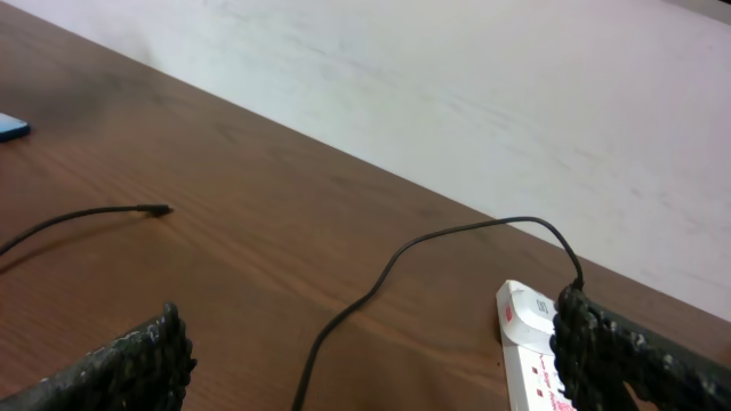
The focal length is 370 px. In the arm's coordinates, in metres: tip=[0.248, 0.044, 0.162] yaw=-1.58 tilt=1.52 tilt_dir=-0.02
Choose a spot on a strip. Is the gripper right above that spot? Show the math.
Strip: at (531, 341)
Spot straight below the gripper: below the image
Offset right in the image ≈ 0.200 m
Offset up in the image ≈ 0.165 m
Image right, in the arm's axes = (cos(yaw), sin(yaw)) = (cos(-1.58), sin(-1.58)) = (-0.009, -1.000)
Image up, in the arm's axes = (-sin(yaw), cos(yaw)) = (1.000, -0.009)
Move = offset right * image right + offset up * image up = 0.200 * (-0.009, -1.000) + 0.165 * (1.000, -0.009) = (0.163, -0.201) m
Goal = tip + move = (0.248, 0.044) + (0.163, -0.201) = (0.411, -0.157) m
Distance to move = sqrt(0.163^2 + (-0.201)^2) = 0.259 m
Lined up (within 0.02 m)? 0.259 >= 0.02, so no
